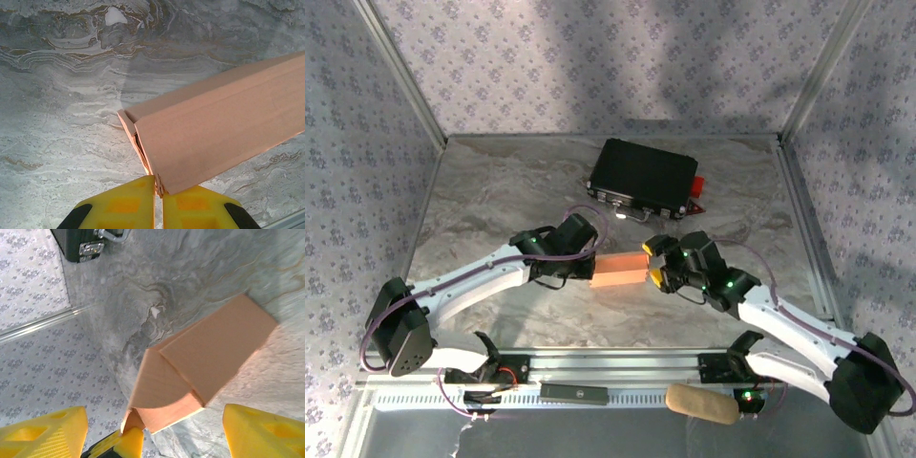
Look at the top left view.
to point at the box at [214, 133] how must the gripper move in left right and up down 33 mm to the right and 15 mm up
57 mm forward along the gripper axis — would that still leave it short of the box at [214, 133]? Write 1 for yes and 0 for no. 0
